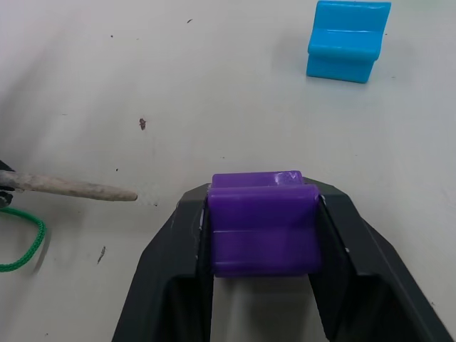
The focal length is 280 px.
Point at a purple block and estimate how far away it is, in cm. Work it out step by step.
Location: (261, 221)
Opposite edges: (262, 173), (266, 275)
Size in the image = sqrt((266 - 262)**2 + (275 - 173)**2) = 102 px
Actual size ~ 3.0 cm
Depth = focal length * actual size / size in the image = 280 * 3.0 / 102 = 8.2 cm
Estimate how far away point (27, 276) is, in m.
0.104
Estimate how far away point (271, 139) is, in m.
0.123
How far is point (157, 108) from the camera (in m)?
0.143
